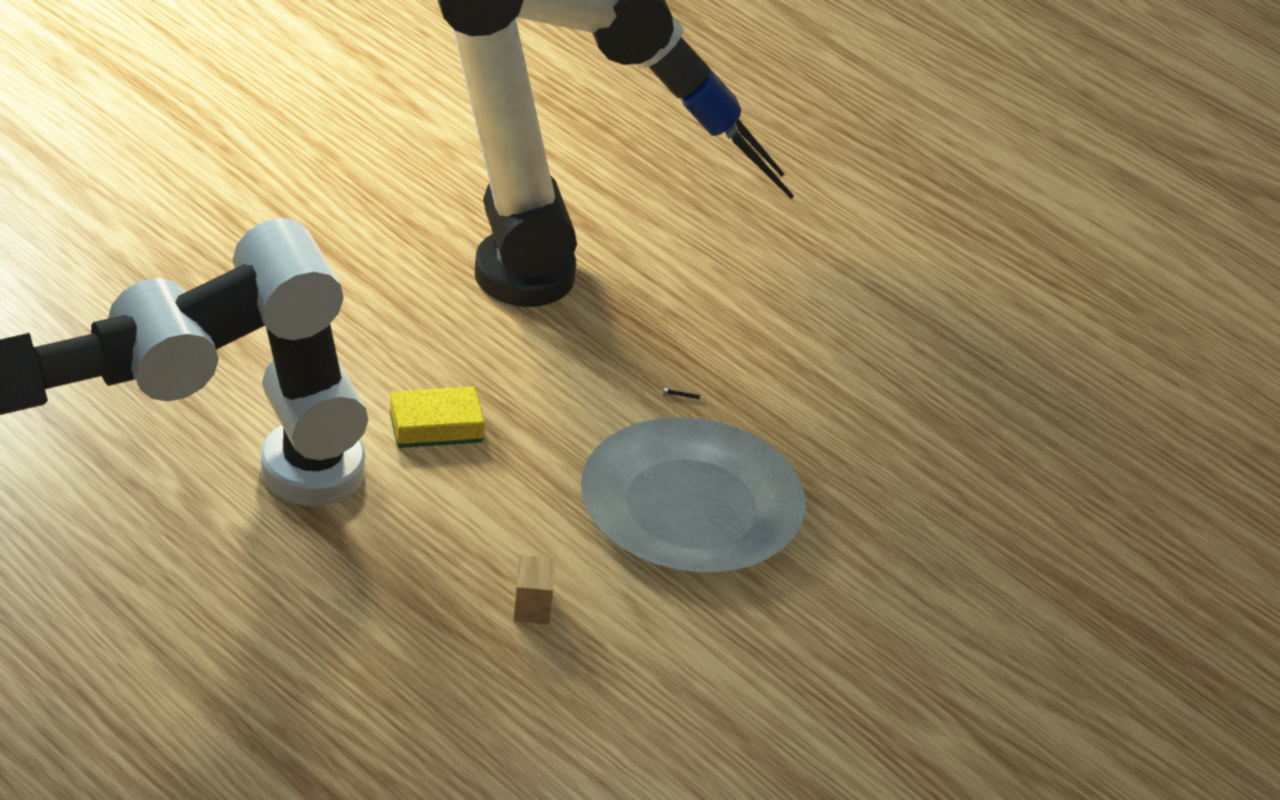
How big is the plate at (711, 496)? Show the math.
Physical span ≈ 26.8 cm
Endpoints: (581, 480), (804, 508)
Span in pixels = √((804 − 581)² + (508 − 480)²) = 225 px
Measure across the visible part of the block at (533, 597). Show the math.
Physical span ≈ 7.4 cm
Endpoints: (531, 622), (537, 557)
Span in pixels = √((537 − 531)² + (622 − 557)²) = 65 px
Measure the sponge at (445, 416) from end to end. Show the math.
Physical span ≈ 11.0 cm
Endpoints: (391, 420), (482, 414)
Span in pixels = √((482 − 391)² + (420 − 414)²) = 91 px
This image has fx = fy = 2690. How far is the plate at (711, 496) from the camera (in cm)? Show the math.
Distance from the camera = focal length × physical span ÷ span in pixels = 2690 × 26.8 ÷ 225 = 320.4 cm
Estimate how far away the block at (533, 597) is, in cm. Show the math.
Distance from the camera = focal length × physical span ÷ span in pixels = 2690 × 7.4 ÷ 65 = 306.2 cm
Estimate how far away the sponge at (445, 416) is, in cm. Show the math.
Distance from the camera = focal length × physical span ÷ span in pixels = 2690 × 11.0 ÷ 91 = 325.2 cm
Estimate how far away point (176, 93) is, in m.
3.742
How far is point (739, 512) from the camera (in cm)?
320.9
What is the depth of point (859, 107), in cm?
389.3
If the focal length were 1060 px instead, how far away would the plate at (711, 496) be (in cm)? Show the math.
Distance from the camera = focal length × physical span ÷ span in pixels = 1060 × 26.8 ÷ 225 = 126.3 cm
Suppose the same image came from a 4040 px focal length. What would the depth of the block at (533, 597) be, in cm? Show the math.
Distance from the camera = focal length × physical span ÷ span in pixels = 4040 × 7.4 ÷ 65 = 459.9 cm
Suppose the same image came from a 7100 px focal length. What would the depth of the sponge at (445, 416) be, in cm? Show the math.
Distance from the camera = focal length × physical span ÷ span in pixels = 7100 × 11.0 ÷ 91 = 858.2 cm
